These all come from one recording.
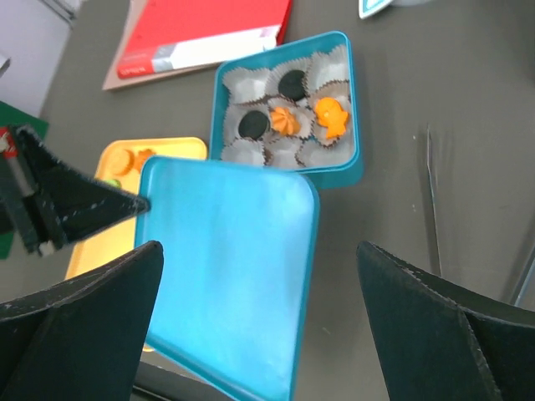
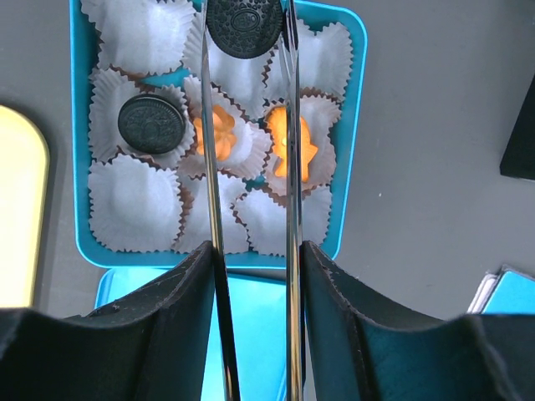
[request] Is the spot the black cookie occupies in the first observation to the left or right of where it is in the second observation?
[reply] right
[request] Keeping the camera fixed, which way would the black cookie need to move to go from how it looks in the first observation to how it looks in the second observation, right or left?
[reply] left
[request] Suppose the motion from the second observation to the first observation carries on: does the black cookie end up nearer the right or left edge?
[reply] right
